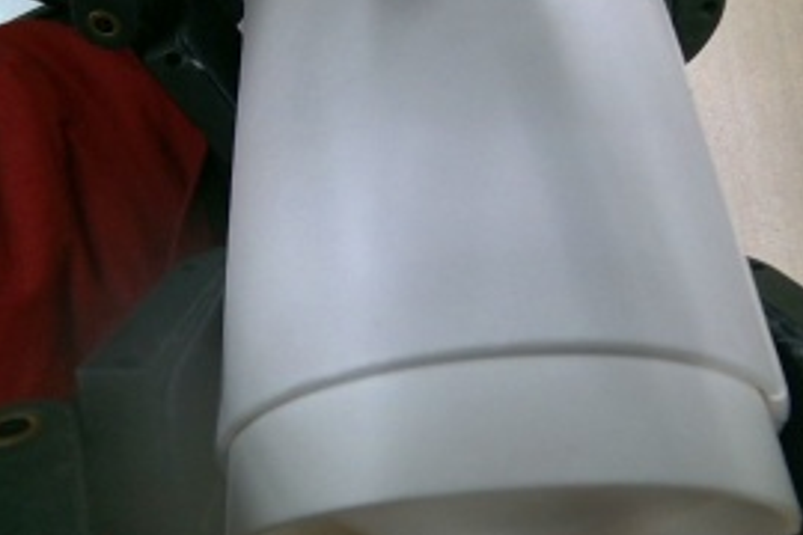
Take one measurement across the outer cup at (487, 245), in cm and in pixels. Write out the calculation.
Real span ~ 5.4 cm
Edge pixels: (230, 245), (736, 245)
Apparent span = 736 - 230 = 506 px
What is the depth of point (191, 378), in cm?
6.9
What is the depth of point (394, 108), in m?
0.064
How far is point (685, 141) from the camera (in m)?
0.069
